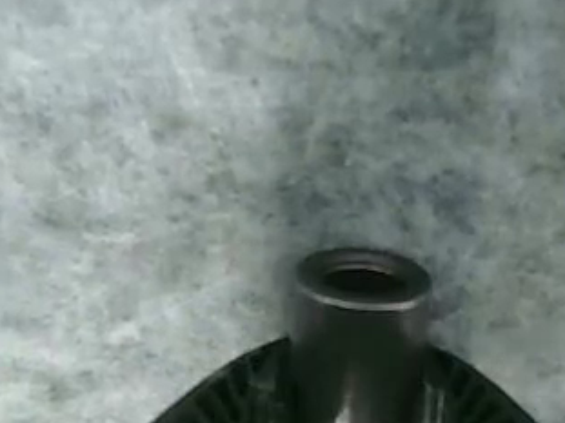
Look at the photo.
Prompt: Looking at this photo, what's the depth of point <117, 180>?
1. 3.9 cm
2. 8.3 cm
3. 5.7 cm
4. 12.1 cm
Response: 4

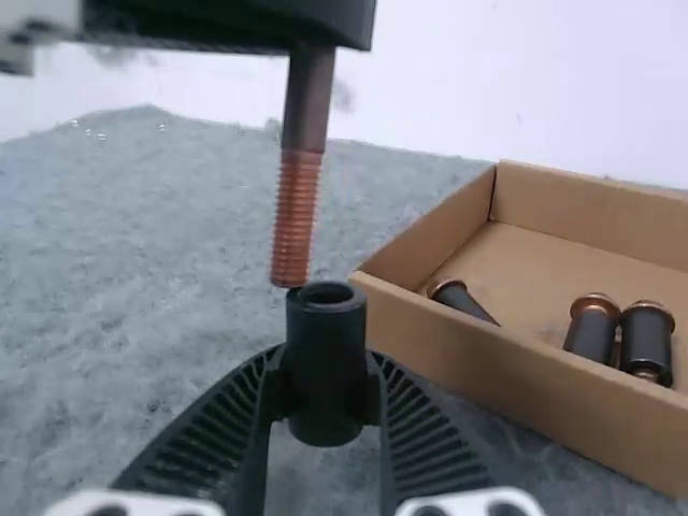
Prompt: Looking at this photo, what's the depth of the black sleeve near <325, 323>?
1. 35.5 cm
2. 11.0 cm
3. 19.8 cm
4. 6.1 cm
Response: 2

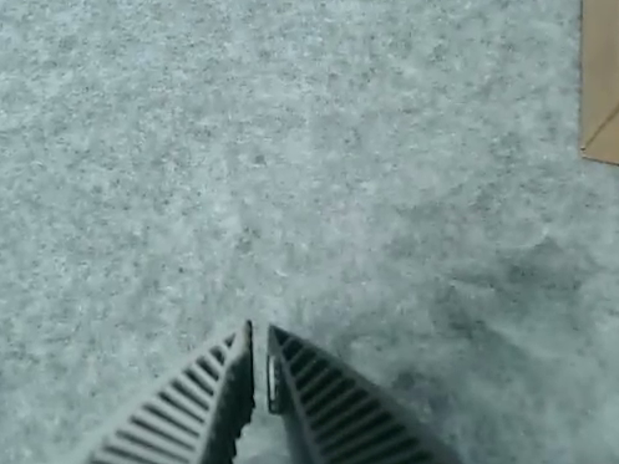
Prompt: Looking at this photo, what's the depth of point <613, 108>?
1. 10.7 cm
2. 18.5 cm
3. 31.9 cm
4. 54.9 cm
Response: 2

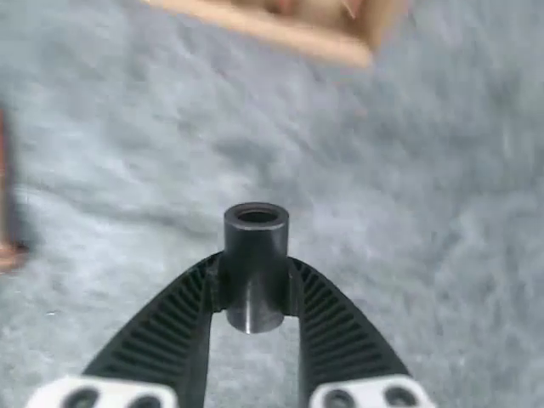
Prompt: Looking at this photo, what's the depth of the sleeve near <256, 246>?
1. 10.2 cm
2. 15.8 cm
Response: 1

